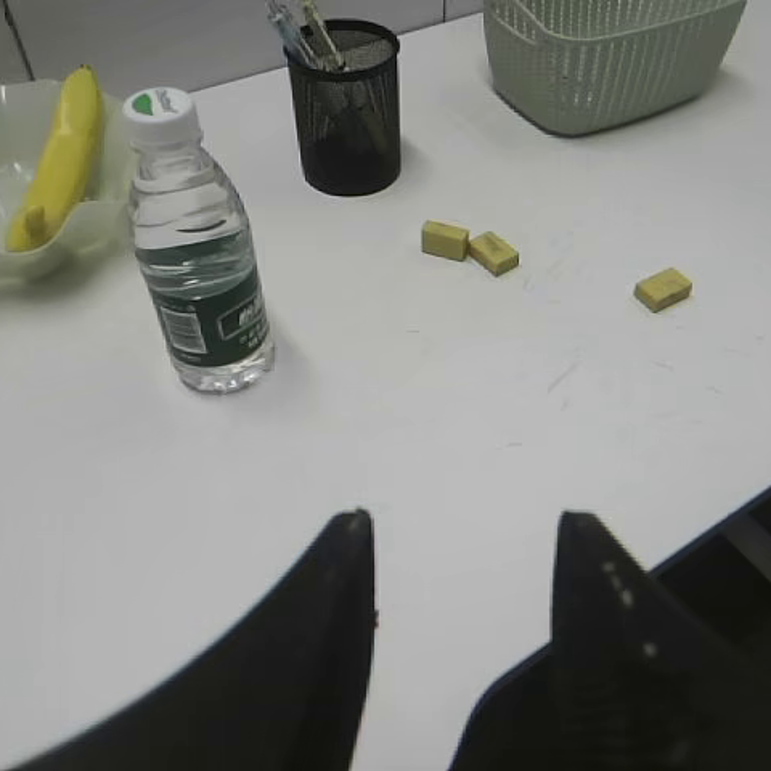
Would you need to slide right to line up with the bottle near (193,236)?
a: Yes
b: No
b

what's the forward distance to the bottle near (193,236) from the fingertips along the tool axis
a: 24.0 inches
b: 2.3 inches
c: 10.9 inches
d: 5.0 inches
c

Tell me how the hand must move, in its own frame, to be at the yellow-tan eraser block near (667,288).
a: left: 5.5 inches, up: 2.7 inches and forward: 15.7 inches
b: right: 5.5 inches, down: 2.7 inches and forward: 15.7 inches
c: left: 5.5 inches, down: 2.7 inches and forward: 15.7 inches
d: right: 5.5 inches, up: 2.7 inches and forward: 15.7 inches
b

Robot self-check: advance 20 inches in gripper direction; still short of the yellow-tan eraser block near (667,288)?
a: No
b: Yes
a

